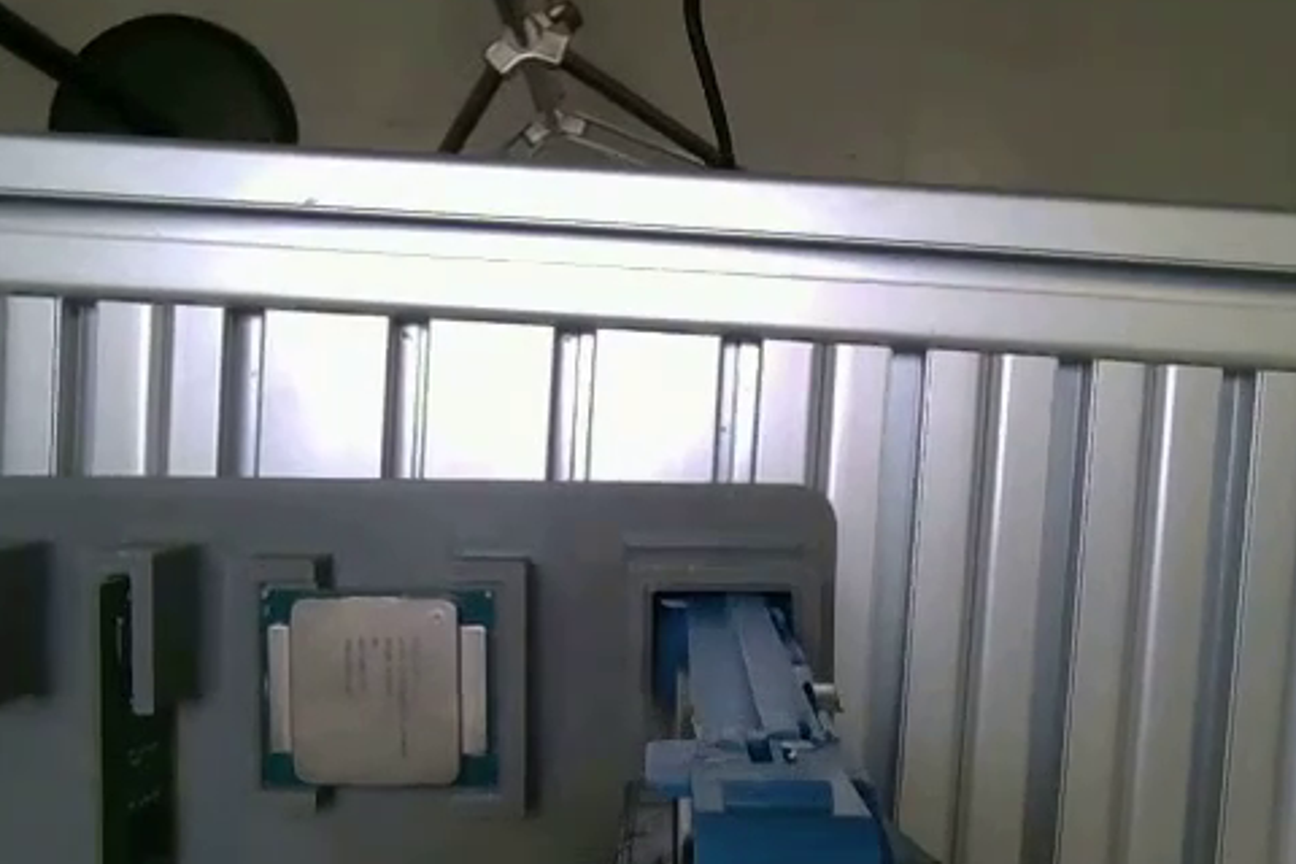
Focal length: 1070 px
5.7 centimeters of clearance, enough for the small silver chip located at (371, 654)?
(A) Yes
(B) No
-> (A)
